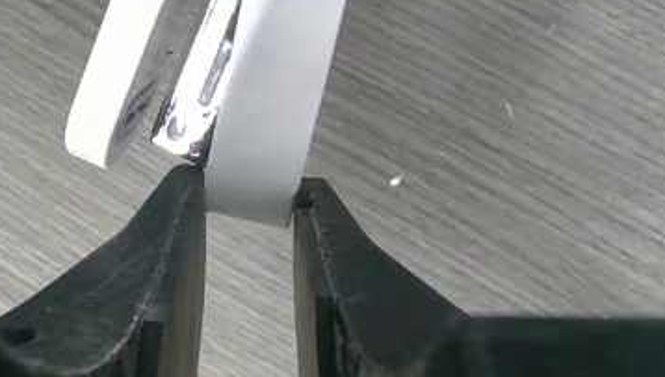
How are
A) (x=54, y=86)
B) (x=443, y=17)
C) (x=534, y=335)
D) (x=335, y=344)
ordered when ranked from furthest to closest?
(x=54, y=86) > (x=443, y=17) > (x=335, y=344) > (x=534, y=335)

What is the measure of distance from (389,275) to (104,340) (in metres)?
0.036

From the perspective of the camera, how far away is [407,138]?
0.203 metres

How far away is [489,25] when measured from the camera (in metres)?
0.192

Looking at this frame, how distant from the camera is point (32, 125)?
0.732ft

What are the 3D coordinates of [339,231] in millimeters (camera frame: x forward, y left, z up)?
(113, -1, -6)

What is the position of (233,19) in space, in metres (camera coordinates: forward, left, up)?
(0.123, 0.016, 0.026)

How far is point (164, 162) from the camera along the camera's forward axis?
0.218 m

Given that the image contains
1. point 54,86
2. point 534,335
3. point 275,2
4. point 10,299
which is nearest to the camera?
point 534,335

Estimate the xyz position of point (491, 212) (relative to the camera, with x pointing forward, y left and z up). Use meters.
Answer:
(0.205, -0.039, -0.005)

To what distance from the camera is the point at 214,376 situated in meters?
0.235

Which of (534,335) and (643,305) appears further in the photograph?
(643,305)

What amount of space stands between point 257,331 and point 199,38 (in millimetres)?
121

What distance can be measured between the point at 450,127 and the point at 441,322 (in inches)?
4.84

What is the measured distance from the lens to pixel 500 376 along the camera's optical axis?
4.2 centimetres

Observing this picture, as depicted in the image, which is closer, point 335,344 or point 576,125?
point 335,344

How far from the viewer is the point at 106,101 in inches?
4.94

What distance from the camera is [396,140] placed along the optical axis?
20.4 centimetres

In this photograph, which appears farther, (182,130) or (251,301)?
(251,301)

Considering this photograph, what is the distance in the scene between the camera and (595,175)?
0.198 meters

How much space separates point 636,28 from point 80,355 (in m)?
0.157

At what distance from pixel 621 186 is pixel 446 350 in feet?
0.548

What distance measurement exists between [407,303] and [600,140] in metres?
0.122
